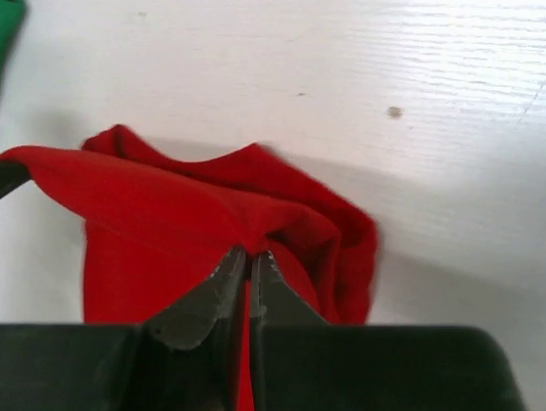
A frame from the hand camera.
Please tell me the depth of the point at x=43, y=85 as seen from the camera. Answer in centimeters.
About 39.9 cm.
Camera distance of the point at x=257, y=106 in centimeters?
About 25.0 cm.
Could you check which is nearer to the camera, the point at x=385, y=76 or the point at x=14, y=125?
The point at x=385, y=76.
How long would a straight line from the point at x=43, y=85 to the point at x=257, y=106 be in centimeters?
About 27.5 cm.
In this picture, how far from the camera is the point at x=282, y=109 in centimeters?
About 23.9 cm.
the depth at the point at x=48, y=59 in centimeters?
About 38.5 cm.
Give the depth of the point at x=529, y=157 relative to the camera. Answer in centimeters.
About 17.1 cm.
